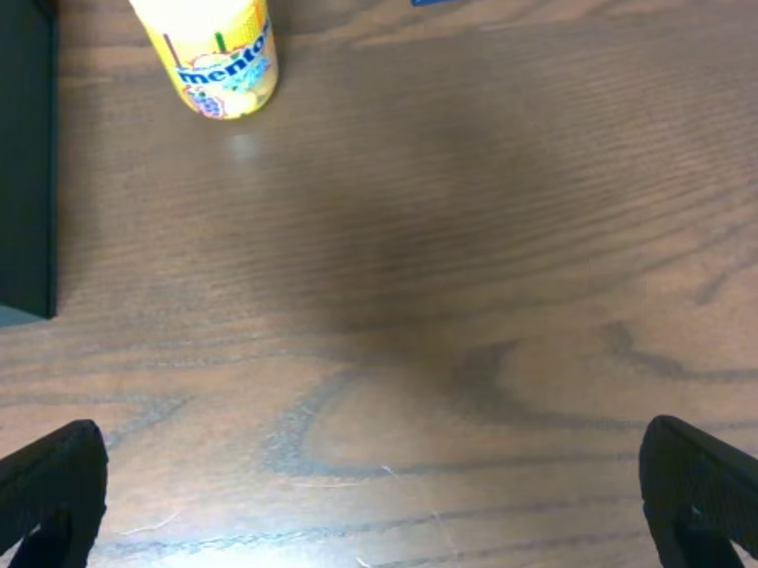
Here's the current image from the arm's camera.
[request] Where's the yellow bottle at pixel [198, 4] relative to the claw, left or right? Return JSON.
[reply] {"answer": "left"}
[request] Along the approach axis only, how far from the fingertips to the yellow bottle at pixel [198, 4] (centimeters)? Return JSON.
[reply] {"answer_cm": 16.9}
